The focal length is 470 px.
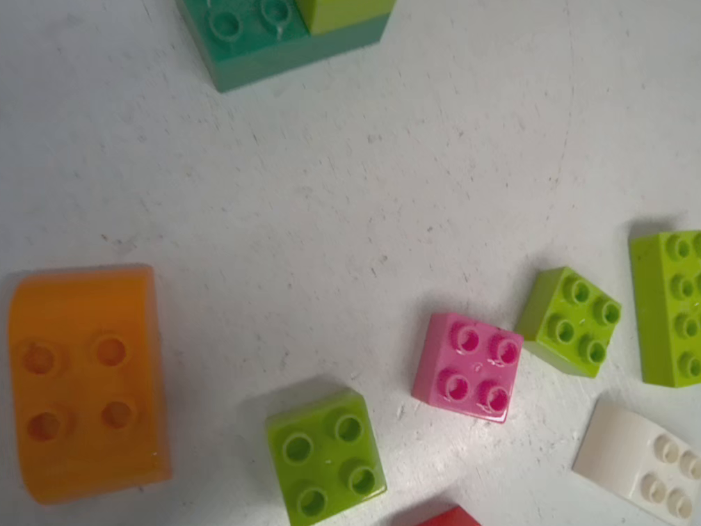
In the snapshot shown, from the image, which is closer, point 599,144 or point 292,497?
point 292,497

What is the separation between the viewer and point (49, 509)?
0.505 feet

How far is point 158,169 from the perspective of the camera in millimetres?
170

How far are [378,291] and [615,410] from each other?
0.117m

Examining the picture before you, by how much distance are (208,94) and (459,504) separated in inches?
6.74

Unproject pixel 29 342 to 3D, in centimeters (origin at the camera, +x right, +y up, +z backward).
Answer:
(-8.4, -2.1, -13.9)

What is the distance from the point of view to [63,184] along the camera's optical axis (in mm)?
164

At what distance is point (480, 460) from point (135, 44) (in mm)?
190

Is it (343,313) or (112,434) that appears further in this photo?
(343,313)

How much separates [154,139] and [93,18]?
4.1 cm

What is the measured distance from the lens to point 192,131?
17.3cm

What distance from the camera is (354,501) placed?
150 millimetres

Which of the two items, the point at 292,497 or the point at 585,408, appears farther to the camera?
the point at 585,408

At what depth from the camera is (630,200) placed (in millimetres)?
208

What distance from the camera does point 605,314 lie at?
0.584 feet

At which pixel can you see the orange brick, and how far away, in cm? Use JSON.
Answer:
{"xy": [87, 383], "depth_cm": 14.2}

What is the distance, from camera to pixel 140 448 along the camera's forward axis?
14.1cm

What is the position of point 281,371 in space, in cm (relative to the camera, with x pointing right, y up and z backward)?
(-2.3, -3.7, -17.0)
